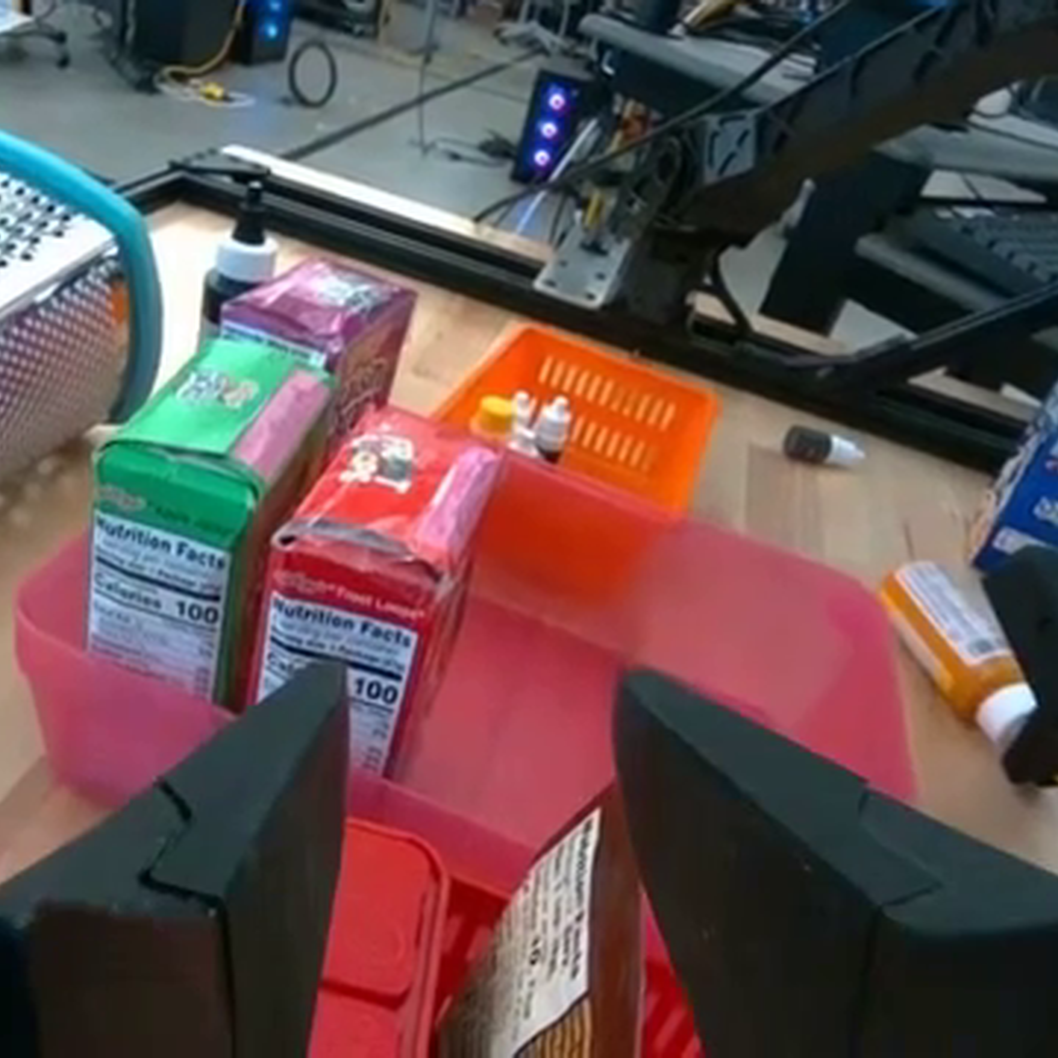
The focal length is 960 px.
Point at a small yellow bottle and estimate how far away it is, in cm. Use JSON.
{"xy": [947, 630], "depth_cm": 40.9}
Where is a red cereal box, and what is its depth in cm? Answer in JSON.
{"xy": [371, 553], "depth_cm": 21.0}
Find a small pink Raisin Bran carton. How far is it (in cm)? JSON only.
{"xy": [333, 312], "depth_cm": 30.0}
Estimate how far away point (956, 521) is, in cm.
57.3
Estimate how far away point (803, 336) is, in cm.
78.2
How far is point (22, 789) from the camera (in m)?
0.28
